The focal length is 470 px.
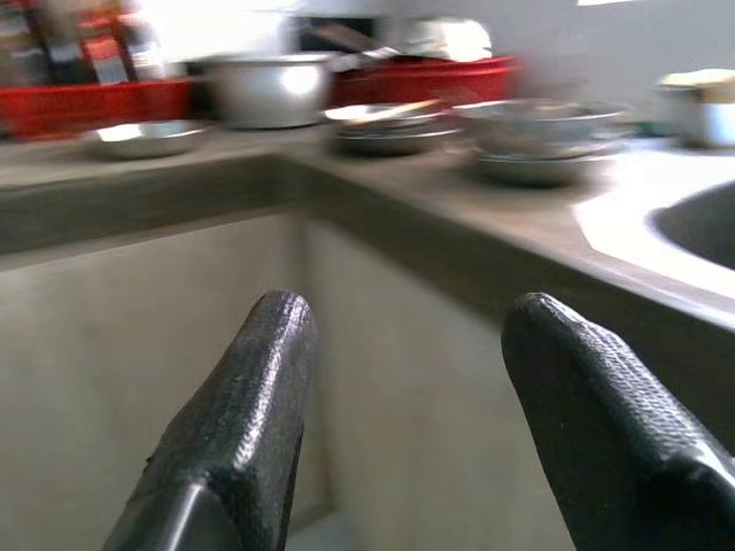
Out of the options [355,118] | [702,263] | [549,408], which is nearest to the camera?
[549,408]

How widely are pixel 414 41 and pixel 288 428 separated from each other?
0.911 metres

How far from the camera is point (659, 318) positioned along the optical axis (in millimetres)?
256

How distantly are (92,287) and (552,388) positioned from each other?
26.49 inches

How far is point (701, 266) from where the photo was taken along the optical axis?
0.917ft

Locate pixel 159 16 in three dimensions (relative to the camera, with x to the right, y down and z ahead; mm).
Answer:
(-463, -558, 1035)

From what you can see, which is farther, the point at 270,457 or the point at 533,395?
the point at 533,395

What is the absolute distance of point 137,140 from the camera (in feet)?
2.110

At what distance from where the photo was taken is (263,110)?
0.858m

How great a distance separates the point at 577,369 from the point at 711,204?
51.9 centimetres

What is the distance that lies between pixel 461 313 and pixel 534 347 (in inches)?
14.03

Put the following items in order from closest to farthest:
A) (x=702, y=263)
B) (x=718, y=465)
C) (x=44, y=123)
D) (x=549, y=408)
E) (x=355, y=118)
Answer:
(x=718, y=465) → (x=549, y=408) → (x=702, y=263) → (x=355, y=118) → (x=44, y=123)

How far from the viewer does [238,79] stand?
83.7cm

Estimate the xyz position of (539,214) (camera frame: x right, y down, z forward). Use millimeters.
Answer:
(139, -43, 376)

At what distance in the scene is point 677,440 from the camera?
58 mm

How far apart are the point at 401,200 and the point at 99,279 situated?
0.436 m

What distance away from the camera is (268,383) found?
0.221 feet

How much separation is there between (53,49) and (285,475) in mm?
1037

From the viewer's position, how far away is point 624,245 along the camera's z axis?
1.031 ft

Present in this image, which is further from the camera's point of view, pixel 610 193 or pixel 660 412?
pixel 610 193

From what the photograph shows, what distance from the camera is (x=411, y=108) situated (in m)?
0.668

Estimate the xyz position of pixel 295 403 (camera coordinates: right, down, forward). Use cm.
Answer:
(-1.2, 2.3, 7.8)
